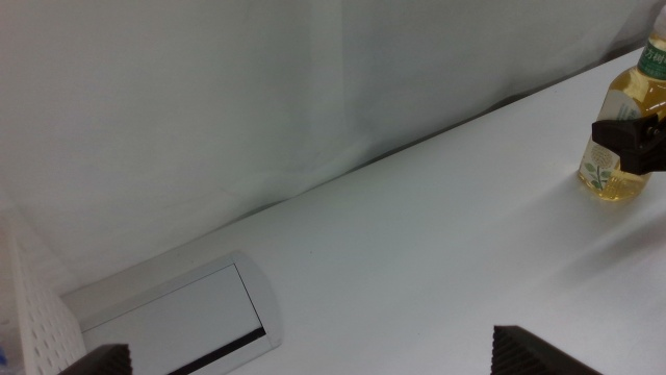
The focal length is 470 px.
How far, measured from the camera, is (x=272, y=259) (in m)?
0.490

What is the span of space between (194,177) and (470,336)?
11.60 inches

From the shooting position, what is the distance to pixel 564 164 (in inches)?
20.08

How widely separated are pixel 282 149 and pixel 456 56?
0.751ft

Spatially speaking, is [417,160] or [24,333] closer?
[24,333]

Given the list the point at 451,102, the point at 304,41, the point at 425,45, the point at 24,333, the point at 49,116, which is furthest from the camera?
the point at 451,102

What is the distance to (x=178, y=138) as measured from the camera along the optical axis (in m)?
0.419

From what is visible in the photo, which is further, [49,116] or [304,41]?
[304,41]

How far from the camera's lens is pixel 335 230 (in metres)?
0.503

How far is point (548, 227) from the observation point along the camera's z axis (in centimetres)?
46.7

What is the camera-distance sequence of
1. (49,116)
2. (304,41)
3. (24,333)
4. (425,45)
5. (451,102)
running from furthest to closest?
(451,102), (425,45), (304,41), (49,116), (24,333)

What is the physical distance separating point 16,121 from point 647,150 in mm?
524

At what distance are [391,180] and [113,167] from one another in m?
0.284

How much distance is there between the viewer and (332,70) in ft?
1.491

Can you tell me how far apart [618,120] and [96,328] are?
543 mm

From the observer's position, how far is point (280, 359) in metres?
0.419

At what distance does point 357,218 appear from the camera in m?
0.509

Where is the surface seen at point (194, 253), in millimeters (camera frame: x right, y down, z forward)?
(-155, 69, 508)

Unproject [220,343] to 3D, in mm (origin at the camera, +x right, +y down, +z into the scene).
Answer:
(-109, 142, 437)

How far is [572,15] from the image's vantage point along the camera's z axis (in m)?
0.606

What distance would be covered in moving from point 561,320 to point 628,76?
23.4 cm

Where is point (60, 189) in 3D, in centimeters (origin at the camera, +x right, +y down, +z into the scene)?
(-22.9, -0.1, 39.1)

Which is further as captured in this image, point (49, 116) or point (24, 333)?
point (49, 116)
